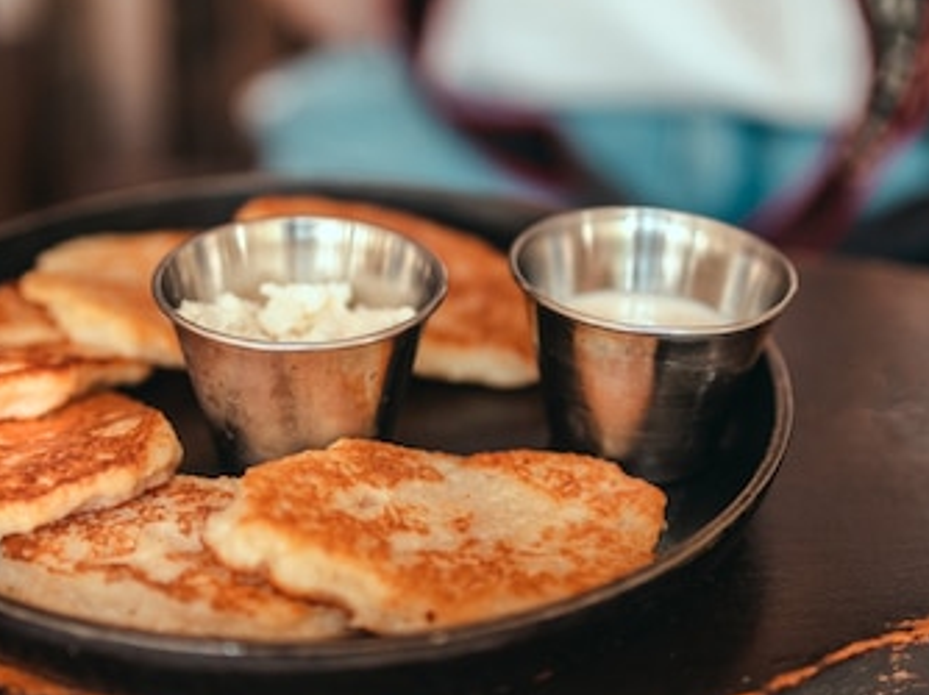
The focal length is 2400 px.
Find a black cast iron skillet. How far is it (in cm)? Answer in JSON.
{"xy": [262, 663], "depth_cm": 46.4}
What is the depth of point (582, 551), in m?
0.512
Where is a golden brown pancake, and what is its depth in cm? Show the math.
Pixel: (435, 529)
Edge pixels: (207, 529), (663, 529)
Size in the image = 663 - 207 = 456 px
True size: about 9.7 cm
Depth = focal length * true size / size in the image = 2400 * 9.7 / 456 = 51.1 cm
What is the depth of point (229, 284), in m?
0.597
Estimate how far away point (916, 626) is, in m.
0.517
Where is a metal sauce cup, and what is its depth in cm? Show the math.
Pixel: (299, 373)
Edge pixels: (190, 373), (446, 273)
Size in the image = sqrt((446 - 190)^2 + (373 - 273)^2) = 275 px
True size: about 6.3 cm
Depth = focal length * true size / size in the image = 2400 * 6.3 / 275 = 55.0 cm
